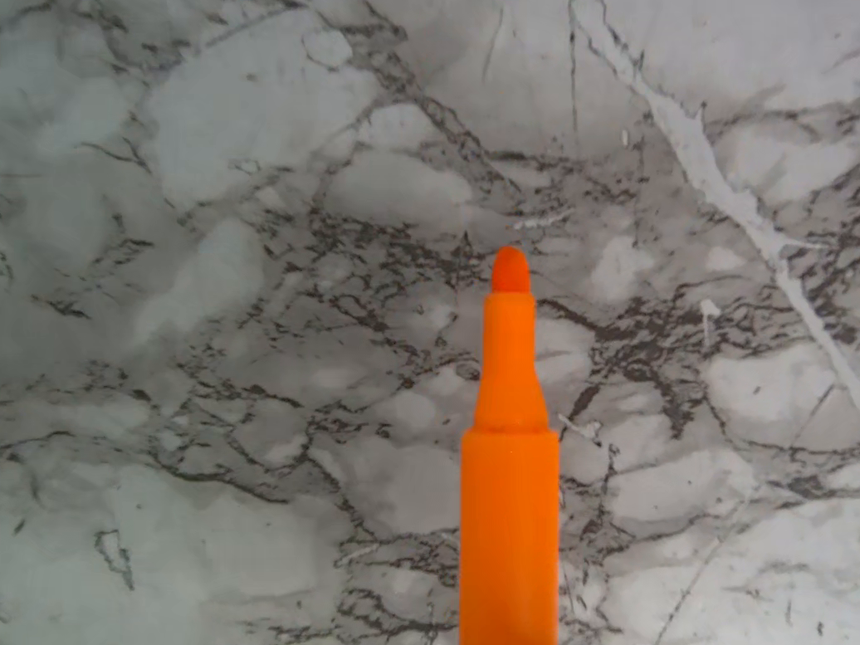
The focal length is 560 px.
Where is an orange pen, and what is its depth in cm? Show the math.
Location: (509, 444)
Edge pixels: (460, 548), (557, 549)
Size in pixels = √((557 - 460)² + (549 - 548)²) = 97 px
Physical size ≈ 1.5 cm
Depth = focal length × physical size / size in pixels = 560 × 1.5 / 97 = 8.7 cm
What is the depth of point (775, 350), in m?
0.126
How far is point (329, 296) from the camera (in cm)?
13.6
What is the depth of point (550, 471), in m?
0.084
